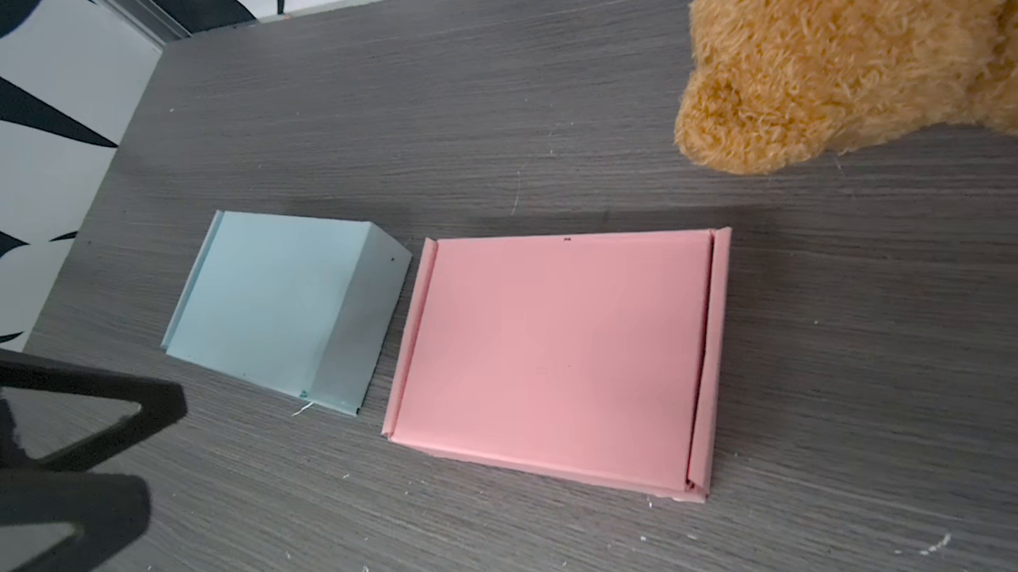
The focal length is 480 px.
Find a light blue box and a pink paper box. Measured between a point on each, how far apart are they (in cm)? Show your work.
Light blue box: pixel (295, 284), depth ≈ 29.4 cm
Pink paper box: pixel (562, 335), depth ≈ 21.4 cm
Gap across the image ≈ 16.6 cm
Depth gap = 29.4 - 21.4 = 8.0 cm
Total distance = sqrt(gap across the image^2 + depth gap^2) = sqrt(16.6^2 + 8.0^2) = 18.4 cm
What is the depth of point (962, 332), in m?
0.194
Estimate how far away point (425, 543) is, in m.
0.258
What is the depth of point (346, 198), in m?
0.366
